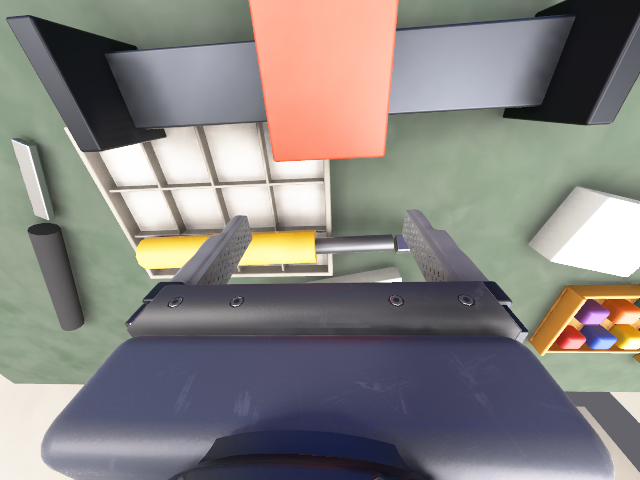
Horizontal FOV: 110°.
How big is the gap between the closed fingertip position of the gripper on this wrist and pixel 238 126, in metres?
0.13

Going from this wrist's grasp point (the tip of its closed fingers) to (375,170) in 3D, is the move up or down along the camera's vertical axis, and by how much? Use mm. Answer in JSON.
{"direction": "up", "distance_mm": 61}

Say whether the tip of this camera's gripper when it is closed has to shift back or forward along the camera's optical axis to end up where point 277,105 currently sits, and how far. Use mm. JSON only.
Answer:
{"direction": "back", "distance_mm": 37}

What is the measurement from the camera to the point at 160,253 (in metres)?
0.24

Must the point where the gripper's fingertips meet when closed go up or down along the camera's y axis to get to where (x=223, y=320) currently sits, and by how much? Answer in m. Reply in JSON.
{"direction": "down", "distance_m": 0.035}

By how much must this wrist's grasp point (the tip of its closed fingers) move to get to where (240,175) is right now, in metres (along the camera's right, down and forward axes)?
(-0.087, -0.057, 0.073)

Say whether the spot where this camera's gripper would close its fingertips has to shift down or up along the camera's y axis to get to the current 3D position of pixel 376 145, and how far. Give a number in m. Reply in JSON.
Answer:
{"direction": "up", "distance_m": 0.046}

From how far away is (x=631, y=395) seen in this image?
1516mm

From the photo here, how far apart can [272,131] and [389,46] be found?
0.07 meters

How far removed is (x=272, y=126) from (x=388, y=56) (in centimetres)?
7.0

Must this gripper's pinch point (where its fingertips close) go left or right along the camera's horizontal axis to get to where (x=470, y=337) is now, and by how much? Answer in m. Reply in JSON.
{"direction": "right", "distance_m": 0.035}

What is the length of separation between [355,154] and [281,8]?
0.08 metres

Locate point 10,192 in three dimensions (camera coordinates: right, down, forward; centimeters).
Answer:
(-36.1, -5.5, 26.3)

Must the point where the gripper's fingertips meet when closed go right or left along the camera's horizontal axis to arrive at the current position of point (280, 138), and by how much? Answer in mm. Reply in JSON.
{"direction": "left", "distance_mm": 27}

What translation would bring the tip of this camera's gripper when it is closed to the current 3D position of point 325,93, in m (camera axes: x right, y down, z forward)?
(-0.001, -0.069, -0.041)

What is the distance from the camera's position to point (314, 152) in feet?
0.46

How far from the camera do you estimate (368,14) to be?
106 millimetres

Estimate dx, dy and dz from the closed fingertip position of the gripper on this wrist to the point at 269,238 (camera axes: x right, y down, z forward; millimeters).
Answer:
(-56, 9, 69)

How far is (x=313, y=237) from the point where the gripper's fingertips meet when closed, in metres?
0.07

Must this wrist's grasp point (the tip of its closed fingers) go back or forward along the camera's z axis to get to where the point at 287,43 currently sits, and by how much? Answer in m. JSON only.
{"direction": "back", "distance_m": 0.051}
